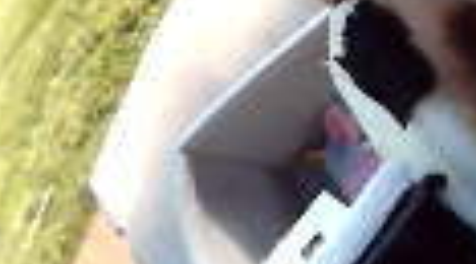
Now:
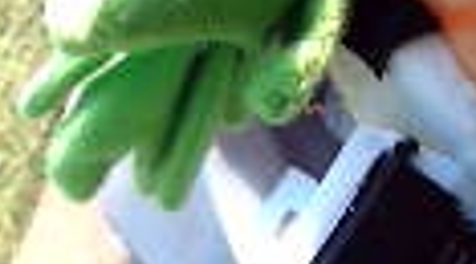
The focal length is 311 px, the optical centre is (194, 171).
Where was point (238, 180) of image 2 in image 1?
[218, 238]
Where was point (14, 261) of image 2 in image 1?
out of view
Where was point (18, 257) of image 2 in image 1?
out of view
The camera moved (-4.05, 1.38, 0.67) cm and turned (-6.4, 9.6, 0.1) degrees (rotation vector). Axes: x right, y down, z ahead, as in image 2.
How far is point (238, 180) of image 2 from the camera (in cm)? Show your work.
Same point in image 1: (218, 238)
Lens distortion: small
Corrected for the turn = (218, 238) rotated by (6.4, -9.6, -0.1) degrees = (166, 202)
Shift in x = 166 - 238 = -72 px
Pixels from centre = 166 - 194 = -28 px
Depth = (focal length · move right - pixels from centre · move ahead) / shift = (311 · (-4.05) - (-28) · 0.67) / (-72) = (-1259.55 - (-18.76)) / (-72) = -1240.79 / (-72) = 17.2 cm
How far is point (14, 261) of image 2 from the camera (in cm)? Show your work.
Same point in image 1: out of view, so can't triangulate
Depth by eye ≈ 166.1 cm
